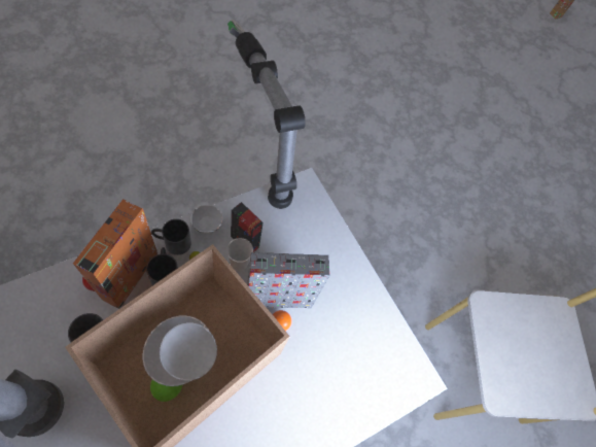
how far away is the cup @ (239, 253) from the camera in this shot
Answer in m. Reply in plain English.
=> The depth is 1.39 m.
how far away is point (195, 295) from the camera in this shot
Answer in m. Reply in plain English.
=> The depth is 1.33 m.
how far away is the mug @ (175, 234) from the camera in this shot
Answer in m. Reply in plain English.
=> The depth is 1.40 m.
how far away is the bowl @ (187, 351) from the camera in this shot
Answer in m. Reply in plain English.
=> The depth is 1.13 m.
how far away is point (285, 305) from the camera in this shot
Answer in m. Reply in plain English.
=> The depth is 1.33 m.
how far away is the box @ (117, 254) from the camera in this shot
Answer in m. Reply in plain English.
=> The depth is 1.11 m.
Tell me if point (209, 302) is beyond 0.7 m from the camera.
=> yep
